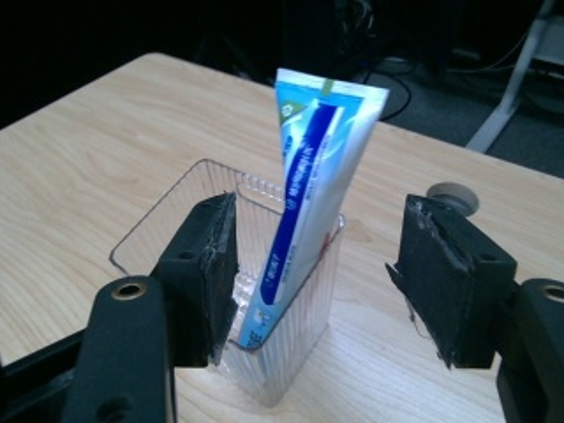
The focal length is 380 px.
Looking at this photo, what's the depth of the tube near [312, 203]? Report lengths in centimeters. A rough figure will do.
17

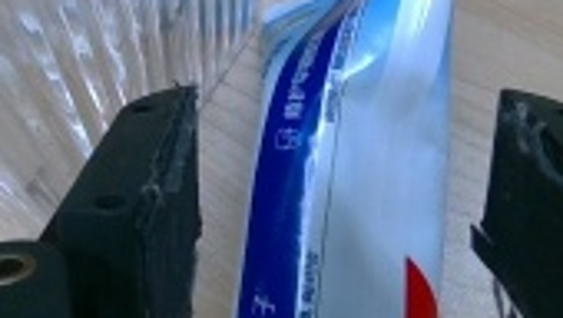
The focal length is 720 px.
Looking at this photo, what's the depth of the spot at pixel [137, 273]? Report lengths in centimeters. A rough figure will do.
7

